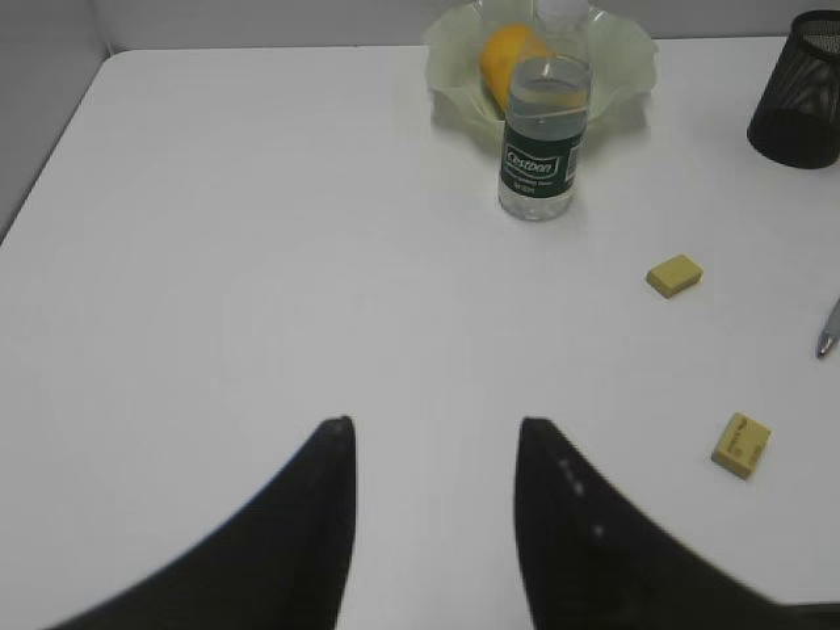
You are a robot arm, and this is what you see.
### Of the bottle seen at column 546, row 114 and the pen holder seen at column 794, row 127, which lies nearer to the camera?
bottle

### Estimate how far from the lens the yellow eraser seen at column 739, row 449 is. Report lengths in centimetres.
36.6

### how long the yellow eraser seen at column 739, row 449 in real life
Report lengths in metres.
0.034

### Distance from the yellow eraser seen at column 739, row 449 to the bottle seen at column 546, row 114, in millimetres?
241

